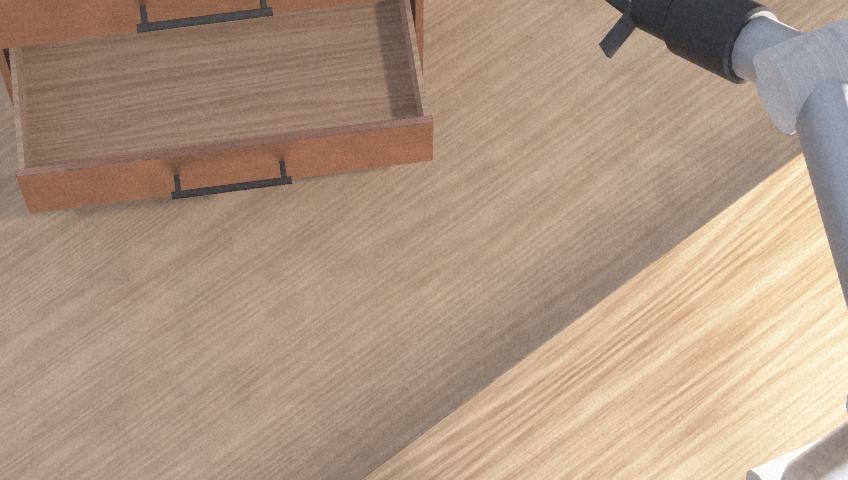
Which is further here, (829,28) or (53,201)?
(53,201)

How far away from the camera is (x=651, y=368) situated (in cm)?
229.1

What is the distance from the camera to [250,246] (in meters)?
3.307

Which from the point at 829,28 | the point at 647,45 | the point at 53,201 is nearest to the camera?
the point at 829,28

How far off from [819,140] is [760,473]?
0.354m

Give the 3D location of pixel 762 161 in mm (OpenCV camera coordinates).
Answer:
(507, -118, 3370)

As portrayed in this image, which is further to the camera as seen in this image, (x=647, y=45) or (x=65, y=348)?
(x=647, y=45)

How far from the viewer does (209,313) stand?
10.705 ft

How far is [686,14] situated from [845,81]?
16.1 centimetres

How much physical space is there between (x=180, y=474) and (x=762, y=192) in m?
1.119

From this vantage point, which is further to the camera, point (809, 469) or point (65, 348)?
point (65, 348)

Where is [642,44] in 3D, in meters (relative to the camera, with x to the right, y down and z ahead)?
(0.335, -0.300, 3.452)

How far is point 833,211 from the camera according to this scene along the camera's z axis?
70.57 inches

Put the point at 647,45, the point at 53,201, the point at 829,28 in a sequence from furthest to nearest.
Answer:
the point at 647,45 → the point at 53,201 → the point at 829,28

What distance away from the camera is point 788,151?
337.7 centimetres

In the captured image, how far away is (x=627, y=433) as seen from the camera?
7.422 ft

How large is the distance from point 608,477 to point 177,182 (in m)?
1.067

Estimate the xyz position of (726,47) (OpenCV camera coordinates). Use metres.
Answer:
(0.257, -0.163, 1.910)

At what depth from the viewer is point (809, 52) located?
1.855 metres

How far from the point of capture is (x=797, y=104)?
1849 mm

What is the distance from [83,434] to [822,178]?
1624 millimetres

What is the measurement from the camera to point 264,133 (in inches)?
126.68

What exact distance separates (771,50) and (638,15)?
0.160m
